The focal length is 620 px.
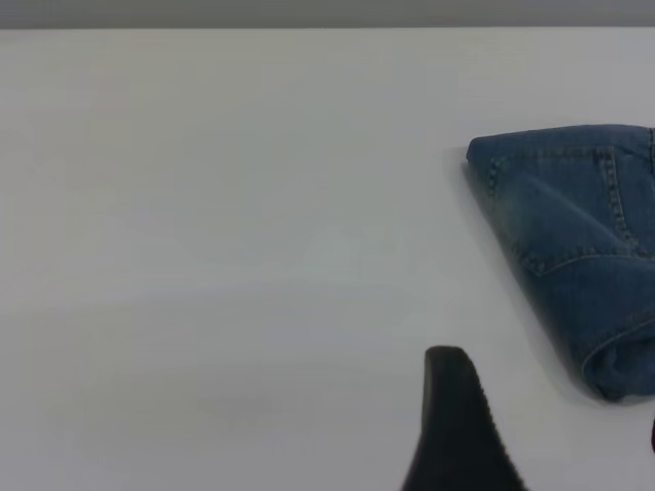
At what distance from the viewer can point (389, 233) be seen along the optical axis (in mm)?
566

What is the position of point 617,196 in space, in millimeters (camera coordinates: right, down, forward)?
(252, -50, 563)

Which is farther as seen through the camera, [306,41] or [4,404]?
[306,41]

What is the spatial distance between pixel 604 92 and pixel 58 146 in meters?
0.584

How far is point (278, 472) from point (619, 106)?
1.799 ft

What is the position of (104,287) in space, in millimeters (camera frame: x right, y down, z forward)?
(-183, 28, 504)

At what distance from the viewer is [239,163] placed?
60.0 cm

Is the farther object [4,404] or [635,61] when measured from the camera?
[635,61]

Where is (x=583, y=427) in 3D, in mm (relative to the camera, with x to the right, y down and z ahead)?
(186, 130, 471)

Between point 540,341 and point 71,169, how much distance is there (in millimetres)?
437

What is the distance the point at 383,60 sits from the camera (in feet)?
2.355

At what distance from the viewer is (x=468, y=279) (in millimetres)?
543

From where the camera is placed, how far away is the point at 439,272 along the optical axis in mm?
545

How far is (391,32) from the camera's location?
75.4 cm

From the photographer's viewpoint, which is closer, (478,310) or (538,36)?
(478,310)

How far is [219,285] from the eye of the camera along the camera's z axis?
515 mm

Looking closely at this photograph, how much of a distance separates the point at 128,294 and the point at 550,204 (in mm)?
361

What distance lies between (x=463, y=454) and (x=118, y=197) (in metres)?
0.522

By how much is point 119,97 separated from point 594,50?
556mm

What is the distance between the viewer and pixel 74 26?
2.449 feet

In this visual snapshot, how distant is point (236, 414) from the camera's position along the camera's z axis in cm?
45.3
